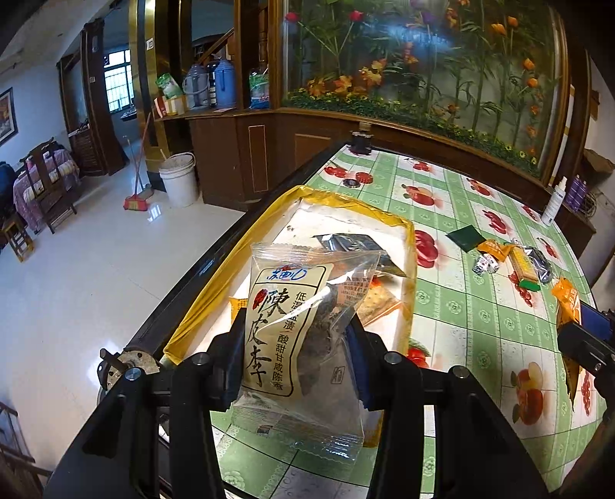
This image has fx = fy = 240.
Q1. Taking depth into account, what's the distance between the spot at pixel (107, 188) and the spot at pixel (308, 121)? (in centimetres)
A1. 265 centimetres

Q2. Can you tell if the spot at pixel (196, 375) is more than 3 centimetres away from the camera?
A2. yes

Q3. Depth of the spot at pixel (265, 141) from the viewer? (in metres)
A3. 1.40 metres

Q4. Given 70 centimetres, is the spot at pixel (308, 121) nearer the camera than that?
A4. no

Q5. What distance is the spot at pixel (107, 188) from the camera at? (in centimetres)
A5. 223 centimetres

